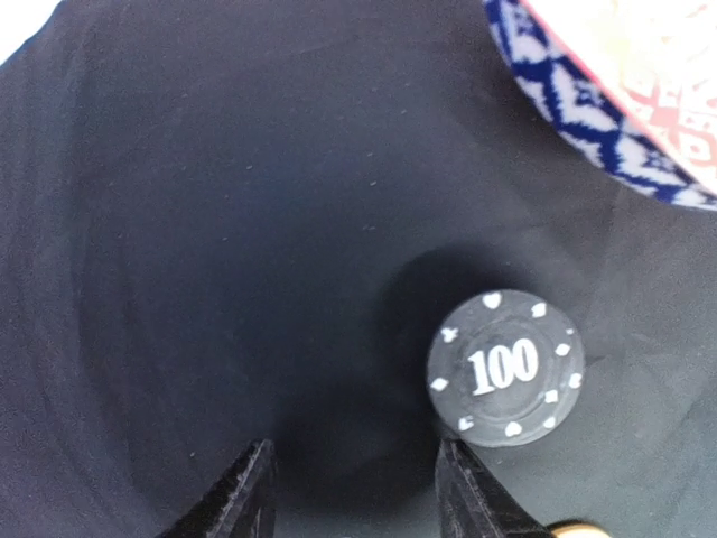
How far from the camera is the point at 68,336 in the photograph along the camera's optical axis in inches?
4.04

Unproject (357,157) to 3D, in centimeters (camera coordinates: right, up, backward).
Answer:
(0.1, 3.0, -10.5)

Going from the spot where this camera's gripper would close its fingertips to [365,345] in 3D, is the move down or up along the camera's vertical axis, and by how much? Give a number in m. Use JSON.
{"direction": "up", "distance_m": 0.030}

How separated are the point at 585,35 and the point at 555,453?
0.136m

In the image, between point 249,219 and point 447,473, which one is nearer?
point 447,473

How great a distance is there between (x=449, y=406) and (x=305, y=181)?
7.0cm

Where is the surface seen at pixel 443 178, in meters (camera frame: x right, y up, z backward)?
(0.025, 0.024, -0.103)

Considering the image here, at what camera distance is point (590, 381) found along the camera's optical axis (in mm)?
96

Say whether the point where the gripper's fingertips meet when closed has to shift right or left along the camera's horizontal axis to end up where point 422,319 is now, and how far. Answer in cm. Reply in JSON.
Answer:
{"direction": "right", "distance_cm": 1.8}

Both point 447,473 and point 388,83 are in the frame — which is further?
point 388,83

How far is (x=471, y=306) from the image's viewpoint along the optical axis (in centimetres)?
8.5

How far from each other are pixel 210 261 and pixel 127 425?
6.1 cm

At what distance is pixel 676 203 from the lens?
0.062 meters

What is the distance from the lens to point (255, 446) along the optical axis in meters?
0.085

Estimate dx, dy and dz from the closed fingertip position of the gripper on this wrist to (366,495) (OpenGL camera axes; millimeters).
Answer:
(3, -15, -2)

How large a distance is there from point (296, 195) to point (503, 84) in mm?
74

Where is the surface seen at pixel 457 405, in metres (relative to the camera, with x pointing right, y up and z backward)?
(0.024, -0.033, -0.083)

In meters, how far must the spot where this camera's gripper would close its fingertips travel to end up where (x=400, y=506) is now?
0.022

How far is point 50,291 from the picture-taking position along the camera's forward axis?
10.4 centimetres

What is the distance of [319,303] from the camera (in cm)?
10.1

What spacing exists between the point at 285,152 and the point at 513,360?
3.24 inches

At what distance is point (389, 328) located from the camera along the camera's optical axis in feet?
0.329

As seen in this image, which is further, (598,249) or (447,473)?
(598,249)

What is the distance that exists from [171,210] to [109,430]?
0.248ft

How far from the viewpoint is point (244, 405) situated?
0.099m
